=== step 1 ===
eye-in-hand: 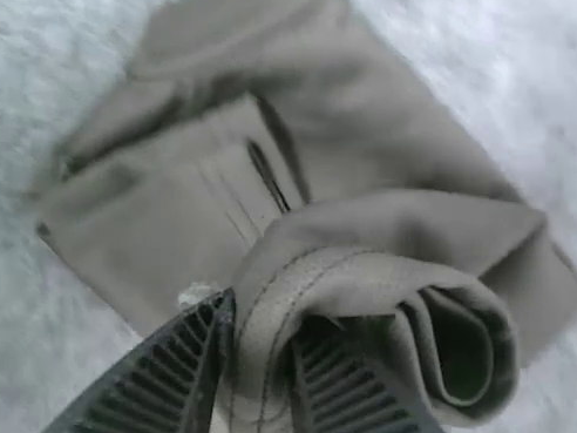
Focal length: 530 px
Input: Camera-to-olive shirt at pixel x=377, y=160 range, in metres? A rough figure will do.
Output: 0.19
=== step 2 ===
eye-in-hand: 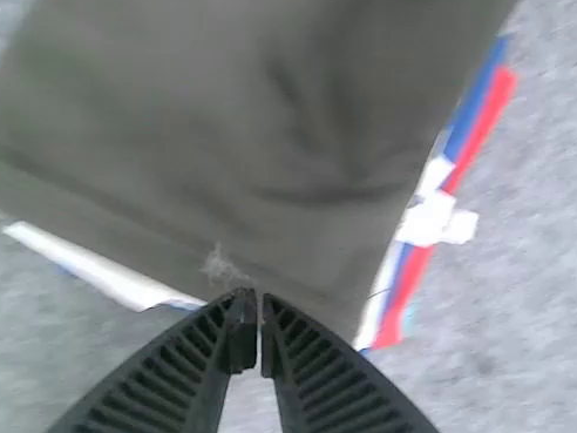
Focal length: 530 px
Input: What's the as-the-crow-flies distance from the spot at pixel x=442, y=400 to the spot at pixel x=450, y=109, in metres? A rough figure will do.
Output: 0.17
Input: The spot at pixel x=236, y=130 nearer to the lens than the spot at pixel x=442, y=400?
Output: yes
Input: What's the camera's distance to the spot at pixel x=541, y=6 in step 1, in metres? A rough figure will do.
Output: 0.20
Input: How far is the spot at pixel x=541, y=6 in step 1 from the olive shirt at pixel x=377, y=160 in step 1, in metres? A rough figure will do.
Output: 0.09
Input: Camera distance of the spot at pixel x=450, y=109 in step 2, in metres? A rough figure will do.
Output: 0.26
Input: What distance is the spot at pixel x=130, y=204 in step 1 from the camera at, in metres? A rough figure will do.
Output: 0.19
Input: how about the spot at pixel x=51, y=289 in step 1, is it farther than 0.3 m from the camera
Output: no
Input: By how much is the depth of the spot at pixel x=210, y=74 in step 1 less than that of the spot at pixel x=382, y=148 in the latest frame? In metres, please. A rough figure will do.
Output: 0.07
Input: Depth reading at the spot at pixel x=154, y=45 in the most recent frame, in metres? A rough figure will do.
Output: 0.23
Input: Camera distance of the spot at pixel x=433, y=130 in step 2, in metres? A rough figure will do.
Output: 0.26
